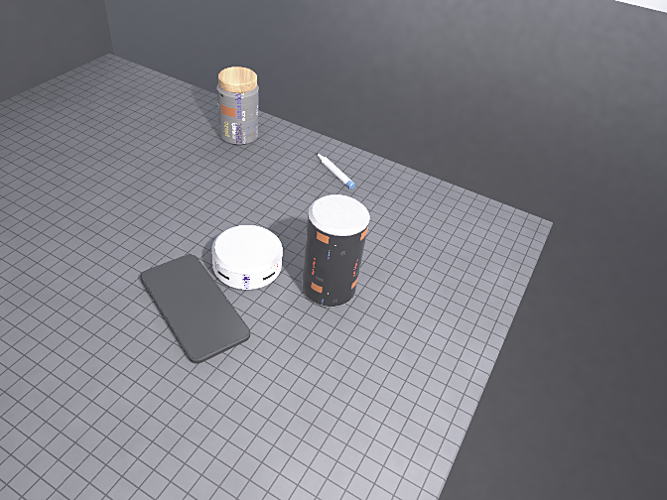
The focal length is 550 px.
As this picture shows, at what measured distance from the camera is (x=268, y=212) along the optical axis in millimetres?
758

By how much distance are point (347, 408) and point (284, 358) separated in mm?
87

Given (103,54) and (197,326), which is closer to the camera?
(197,326)

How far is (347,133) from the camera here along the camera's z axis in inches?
99.75

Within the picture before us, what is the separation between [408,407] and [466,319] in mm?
145

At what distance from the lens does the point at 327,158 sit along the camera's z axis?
2.790ft

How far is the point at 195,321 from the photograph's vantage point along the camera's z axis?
599mm

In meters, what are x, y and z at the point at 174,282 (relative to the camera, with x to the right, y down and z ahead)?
(-0.188, 0.038, 0.638)

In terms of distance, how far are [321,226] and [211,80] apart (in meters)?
2.438

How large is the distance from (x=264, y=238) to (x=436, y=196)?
29.0 centimetres

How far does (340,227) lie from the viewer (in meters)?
0.565

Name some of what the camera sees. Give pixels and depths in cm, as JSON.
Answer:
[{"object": "jar", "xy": [238, 105], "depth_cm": 81.5}, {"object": "pen", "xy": [336, 172], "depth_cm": 82.7}, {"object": "can", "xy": [333, 249], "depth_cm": 57.7}]

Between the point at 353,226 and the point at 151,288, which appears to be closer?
the point at 353,226

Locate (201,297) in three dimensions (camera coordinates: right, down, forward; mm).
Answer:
(-152, 54, 626)

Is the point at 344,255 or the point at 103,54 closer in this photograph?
the point at 344,255

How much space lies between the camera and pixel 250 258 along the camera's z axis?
0.642 metres

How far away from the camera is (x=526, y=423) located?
5.058 ft

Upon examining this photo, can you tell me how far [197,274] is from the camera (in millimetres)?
650
